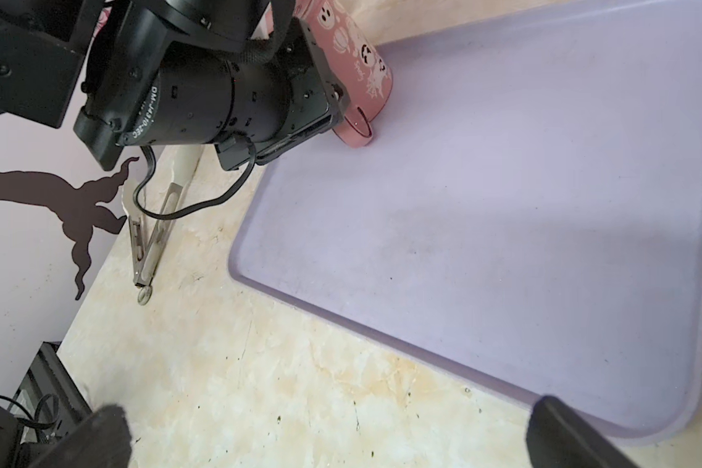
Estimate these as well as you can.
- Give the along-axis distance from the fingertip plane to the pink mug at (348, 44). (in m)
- Approx. 0.300 metres.
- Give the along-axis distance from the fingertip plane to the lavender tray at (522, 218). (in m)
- Approx. 0.180 metres.
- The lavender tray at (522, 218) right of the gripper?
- Yes
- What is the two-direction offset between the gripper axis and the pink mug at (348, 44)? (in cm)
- Move 1.3 centimetres right and 3.4 centimetres up.
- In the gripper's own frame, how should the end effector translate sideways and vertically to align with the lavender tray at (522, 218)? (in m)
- Shift 0.128 metres right and 0.052 metres down.
